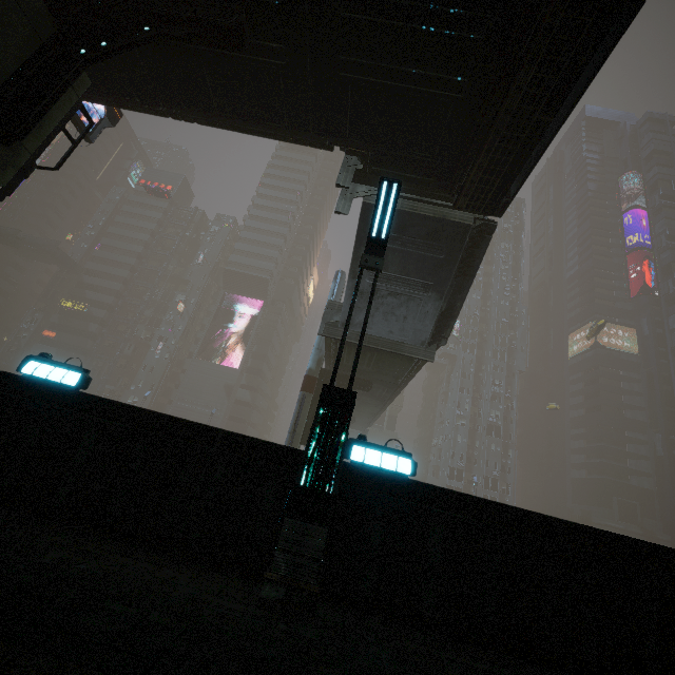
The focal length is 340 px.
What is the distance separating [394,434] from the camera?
215ft

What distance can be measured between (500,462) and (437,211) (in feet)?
193

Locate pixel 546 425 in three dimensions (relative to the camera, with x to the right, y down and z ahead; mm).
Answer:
(45942, 19326, 74062)

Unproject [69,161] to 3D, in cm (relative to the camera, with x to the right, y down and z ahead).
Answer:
(-6318, -4133, 7944)

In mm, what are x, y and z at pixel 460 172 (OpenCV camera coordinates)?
(3729, -5009, 10242)

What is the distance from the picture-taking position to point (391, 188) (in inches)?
250

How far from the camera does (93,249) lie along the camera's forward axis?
7088 centimetres

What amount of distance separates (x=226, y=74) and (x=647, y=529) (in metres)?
80.2

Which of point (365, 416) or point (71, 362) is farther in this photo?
point (71, 362)

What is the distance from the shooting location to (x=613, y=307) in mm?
72500

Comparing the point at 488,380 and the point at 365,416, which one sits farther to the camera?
the point at 488,380

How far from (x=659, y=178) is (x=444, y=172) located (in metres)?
105

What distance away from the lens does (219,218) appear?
75.8m

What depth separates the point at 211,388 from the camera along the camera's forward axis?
5938cm

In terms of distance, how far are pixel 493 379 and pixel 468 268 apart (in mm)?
57735

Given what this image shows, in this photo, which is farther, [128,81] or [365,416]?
[365,416]

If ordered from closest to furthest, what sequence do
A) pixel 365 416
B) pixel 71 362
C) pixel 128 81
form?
pixel 128 81 < pixel 365 416 < pixel 71 362

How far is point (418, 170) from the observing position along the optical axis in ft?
35.1

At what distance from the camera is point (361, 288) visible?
14.8 meters

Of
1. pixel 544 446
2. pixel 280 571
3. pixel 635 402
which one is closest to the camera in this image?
pixel 280 571

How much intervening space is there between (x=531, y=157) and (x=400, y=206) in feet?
15.0

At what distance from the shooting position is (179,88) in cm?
1015

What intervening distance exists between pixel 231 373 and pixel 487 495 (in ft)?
160
